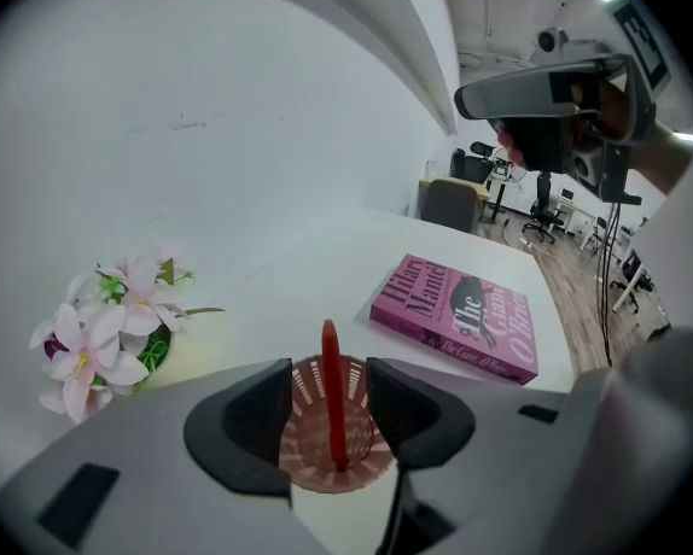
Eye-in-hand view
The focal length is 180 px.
In camera coordinates, the pink book seen at (458, 317) has a depth of 23 centimeters.
Seen from the camera, the point at (197, 322) lies at a depth of 24 centimeters.
The distance between the lens and the point at (383, 327) is 25 centimeters.
The direct distance between the point at (460, 171) and the pink book seen at (458, 317) works out to 343 centimeters.
